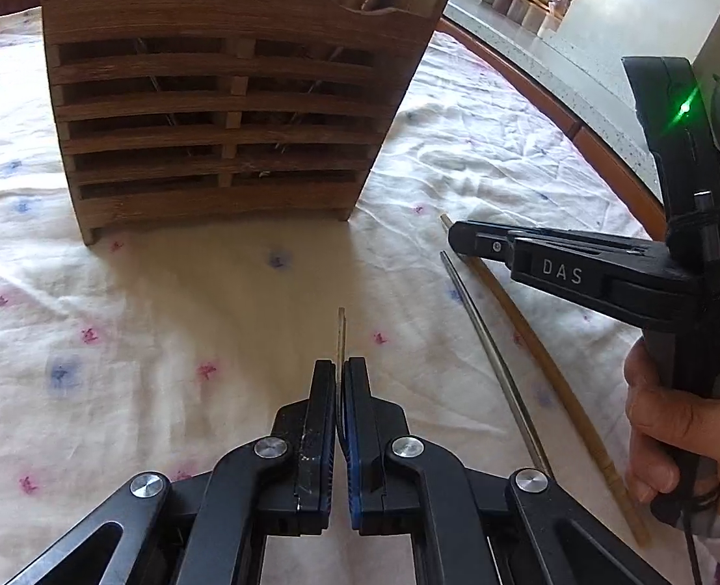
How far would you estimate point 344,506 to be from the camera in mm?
128

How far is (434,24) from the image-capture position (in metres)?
0.13

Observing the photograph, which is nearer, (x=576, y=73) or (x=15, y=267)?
(x=15, y=267)

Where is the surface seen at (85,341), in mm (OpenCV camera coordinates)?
(-104, 21, 127)

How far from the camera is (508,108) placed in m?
0.43

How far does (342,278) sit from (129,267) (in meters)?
0.10

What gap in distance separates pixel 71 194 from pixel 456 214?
0.22 m

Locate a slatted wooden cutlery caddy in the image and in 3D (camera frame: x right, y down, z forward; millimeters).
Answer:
(230, 115), at (-48, -67, 136)

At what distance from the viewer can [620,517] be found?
156 millimetres

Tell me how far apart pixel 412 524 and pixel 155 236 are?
0.16m

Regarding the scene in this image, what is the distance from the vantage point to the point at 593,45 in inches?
26.24

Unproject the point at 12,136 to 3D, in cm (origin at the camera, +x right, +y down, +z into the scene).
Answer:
(-21.7, -9.5, 16.7)

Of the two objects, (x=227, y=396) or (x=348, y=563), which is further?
(x=227, y=396)

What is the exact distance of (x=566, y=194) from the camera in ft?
1.10

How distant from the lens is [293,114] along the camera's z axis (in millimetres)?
149

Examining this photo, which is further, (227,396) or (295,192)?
(295,192)

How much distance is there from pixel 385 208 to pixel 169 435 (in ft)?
0.55

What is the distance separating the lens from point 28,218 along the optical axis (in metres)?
0.14
